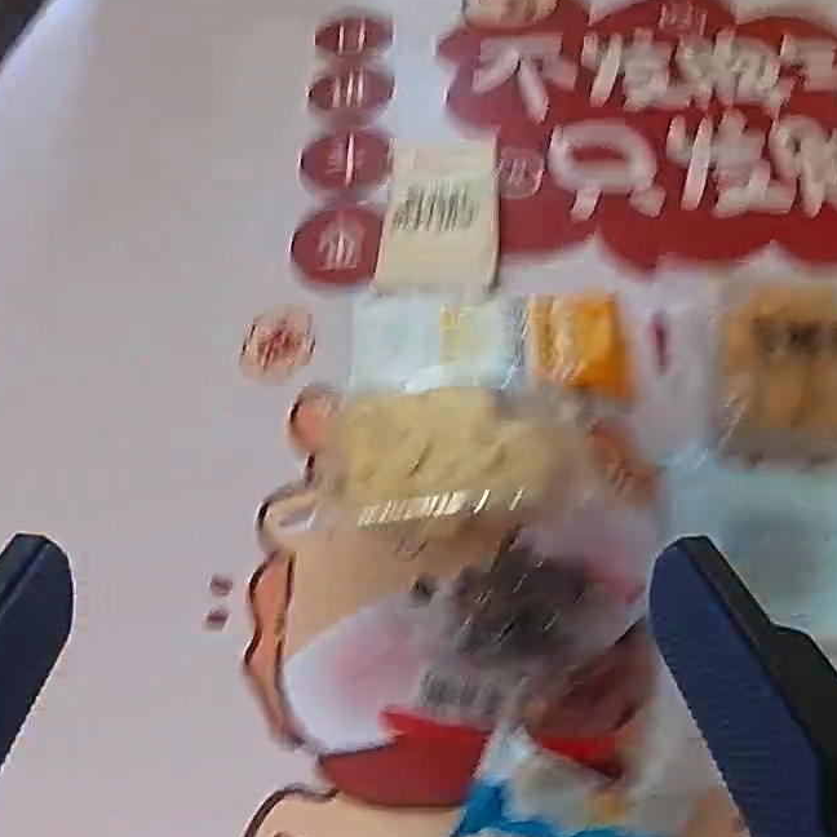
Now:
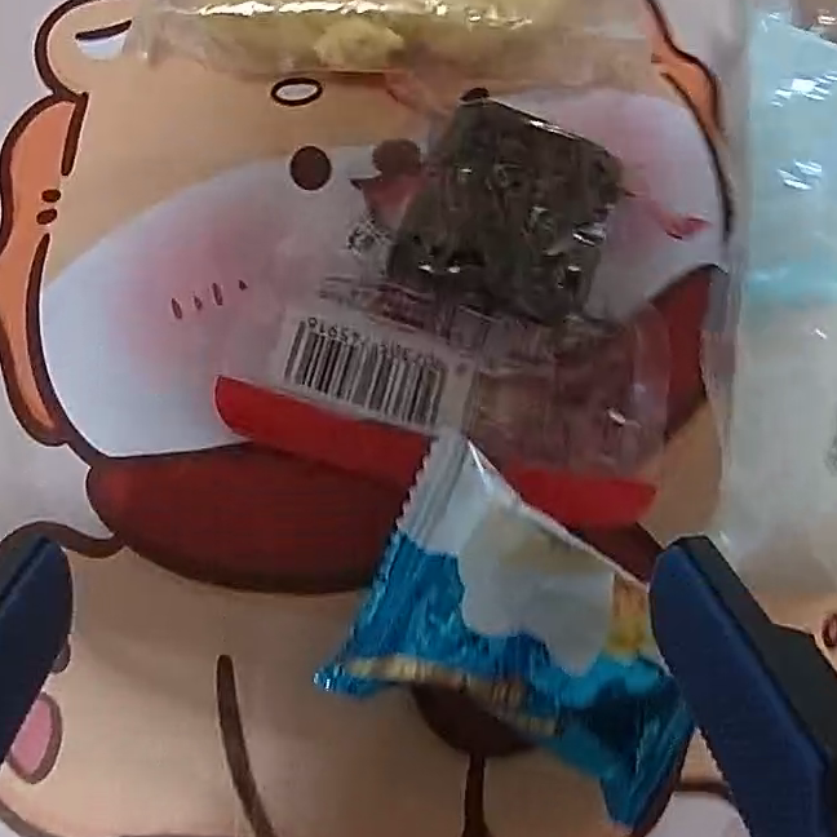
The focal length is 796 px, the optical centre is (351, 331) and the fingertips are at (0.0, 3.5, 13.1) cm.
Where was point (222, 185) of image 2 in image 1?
[377, 605]
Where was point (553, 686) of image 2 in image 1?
out of view
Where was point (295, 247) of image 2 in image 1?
[418, 634]
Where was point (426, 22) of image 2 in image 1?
[476, 509]
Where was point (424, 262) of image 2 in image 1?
[484, 638]
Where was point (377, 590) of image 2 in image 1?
[468, 804]
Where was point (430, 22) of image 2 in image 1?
[478, 508]
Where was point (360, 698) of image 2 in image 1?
out of view
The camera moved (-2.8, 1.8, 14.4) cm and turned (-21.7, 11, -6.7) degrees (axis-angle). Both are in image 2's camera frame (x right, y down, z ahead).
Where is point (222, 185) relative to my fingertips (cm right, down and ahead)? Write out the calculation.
In image 1: (377, 605)
Lens distortion: too large to triangulate
Depth by eye ≈ 16.4 cm
Right of the camera = (x − centre x) × depth ÷ focal length = (222 − 351) × 16.4 ÷ 796 = -2.7 cm
Down from the camera = (y − centre y) × depth ÷ focal length = (185 − 331) × 16.4 ÷ 796 = -3.0 cm
From the fingertips = (right, down, depth) − fingertips = (-2.7, -3.0, 16.4) − (0.0, 3.5, 13.1) = (-2.7, -6.5, 3.3) cm
Is that point where the fingertips would close? no
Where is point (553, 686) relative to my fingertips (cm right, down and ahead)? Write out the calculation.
In image 1: out of view, so can't triangulate
Depth by eye ≈ 12.0 cm
Right of the camera ≈ 3.4 cm
Down from the camera ≈ 5.9 cm
From the fingertips = (right, down, depth) − fingertips = (3.4, 5.9, 12.0) − (0.0, 3.5, 13.1) = (3.4, 2.4, -1.1) cm
Is that point where the fingertips would close? no
